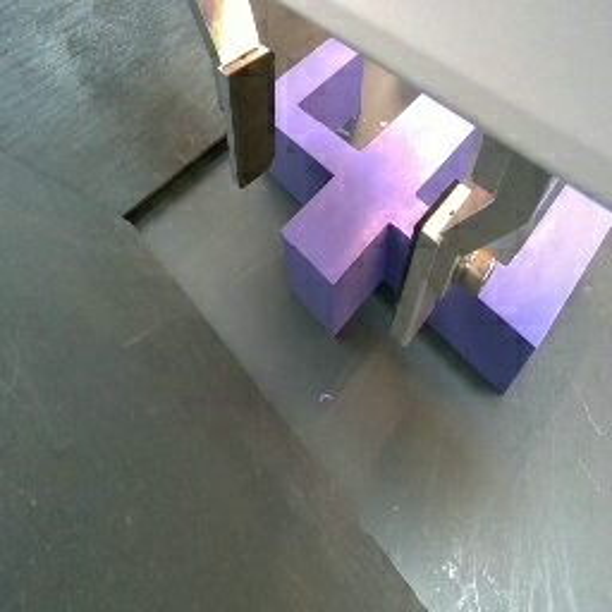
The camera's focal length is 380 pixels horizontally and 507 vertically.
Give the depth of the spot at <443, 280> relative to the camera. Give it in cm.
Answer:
Somewhere near 11.4 cm.
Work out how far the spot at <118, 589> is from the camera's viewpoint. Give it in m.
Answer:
It's 0.069 m away.
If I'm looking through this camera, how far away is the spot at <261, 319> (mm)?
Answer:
I'd estimate 172 mm.
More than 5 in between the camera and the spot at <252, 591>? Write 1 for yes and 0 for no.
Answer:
0
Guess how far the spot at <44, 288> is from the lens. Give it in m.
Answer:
Around 0.119 m.
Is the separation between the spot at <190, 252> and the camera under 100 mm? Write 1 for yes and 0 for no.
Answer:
0
